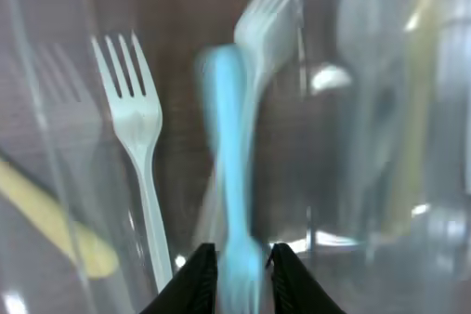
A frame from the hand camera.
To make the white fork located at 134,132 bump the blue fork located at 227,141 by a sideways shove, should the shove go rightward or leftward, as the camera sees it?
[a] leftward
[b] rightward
[b] rightward
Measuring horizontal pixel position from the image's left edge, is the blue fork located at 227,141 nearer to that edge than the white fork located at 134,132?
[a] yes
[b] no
[b] no
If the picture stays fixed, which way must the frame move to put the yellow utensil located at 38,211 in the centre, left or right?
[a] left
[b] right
[a] left
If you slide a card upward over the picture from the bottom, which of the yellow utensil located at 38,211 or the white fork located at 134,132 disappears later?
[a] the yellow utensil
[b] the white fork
[b] the white fork
